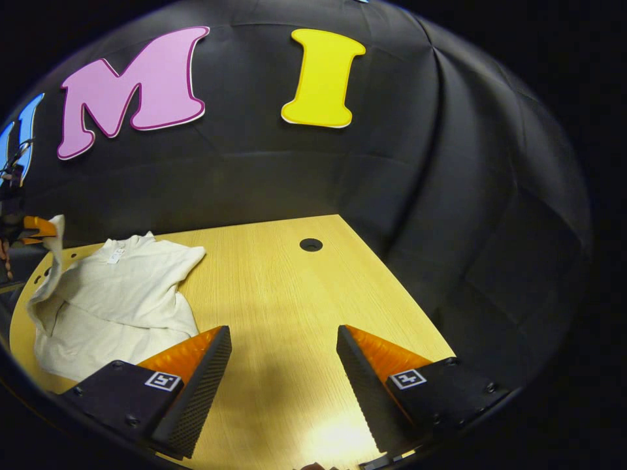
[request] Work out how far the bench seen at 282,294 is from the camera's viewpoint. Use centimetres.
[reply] Its depth is about 36.5 centimetres.
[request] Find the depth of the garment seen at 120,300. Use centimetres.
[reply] Looks like 25.4 centimetres.
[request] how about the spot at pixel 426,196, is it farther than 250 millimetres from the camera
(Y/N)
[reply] Y
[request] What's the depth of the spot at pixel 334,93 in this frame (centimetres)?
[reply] The depth is 36.7 centimetres.
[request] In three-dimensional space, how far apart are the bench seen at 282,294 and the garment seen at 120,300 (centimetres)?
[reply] Close to 33.0 centimetres.
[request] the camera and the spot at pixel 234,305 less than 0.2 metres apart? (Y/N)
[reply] N
